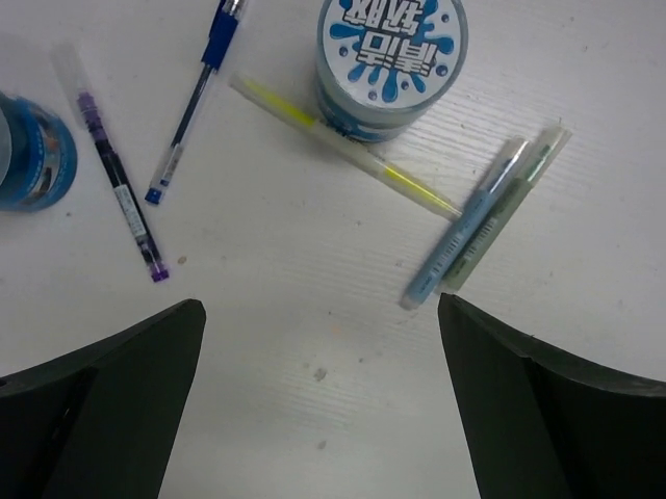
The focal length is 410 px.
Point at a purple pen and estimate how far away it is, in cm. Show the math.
Location: (66, 57)
Edge pixels: (60, 45), (158, 280)
Apparent size = √((158 − 60)² + (280 − 45)²) = 255 px
Physical size ≈ 14.3 cm
Depth = focal length × physical size / apparent size = 410 × 14.3 / 255 = 23.0 cm
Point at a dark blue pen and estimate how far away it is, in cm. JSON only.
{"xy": [225, 23], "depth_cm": 22.5}
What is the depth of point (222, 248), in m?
0.24
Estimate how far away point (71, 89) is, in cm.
23.1
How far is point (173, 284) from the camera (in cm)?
24.5
